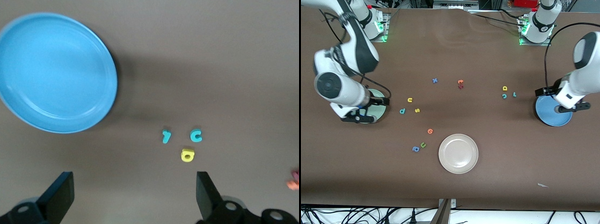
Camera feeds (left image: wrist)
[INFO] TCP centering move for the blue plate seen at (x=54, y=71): 14.9 cm to the left and 8.9 cm up
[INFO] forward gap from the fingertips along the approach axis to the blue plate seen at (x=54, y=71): 19.4 cm
